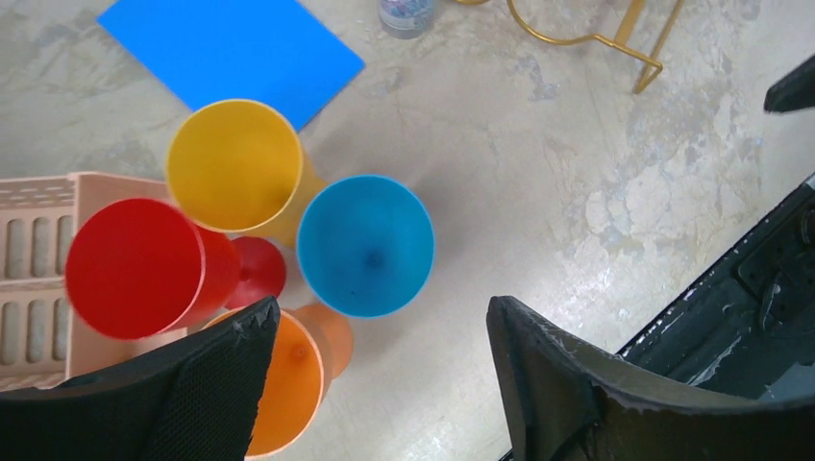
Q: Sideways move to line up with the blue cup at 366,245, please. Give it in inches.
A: 1.2 inches to the left
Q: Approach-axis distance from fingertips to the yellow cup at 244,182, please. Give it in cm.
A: about 16.4 centimetres
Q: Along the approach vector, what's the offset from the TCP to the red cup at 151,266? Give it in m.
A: about 0.097 metres
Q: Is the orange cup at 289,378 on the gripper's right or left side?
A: left
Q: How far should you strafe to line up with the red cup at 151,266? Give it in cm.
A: 17.8 centimetres to the left
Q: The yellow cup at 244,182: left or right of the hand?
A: left
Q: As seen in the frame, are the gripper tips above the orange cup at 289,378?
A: yes
